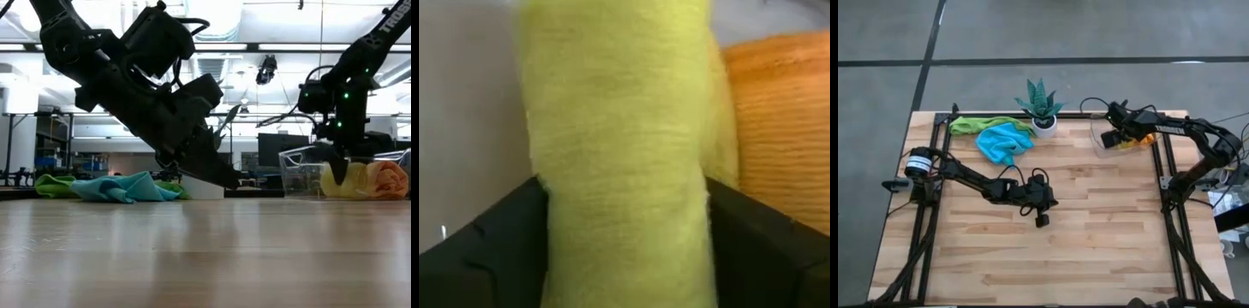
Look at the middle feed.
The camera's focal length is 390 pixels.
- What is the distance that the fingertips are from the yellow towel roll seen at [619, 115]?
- 3.2 centimetres
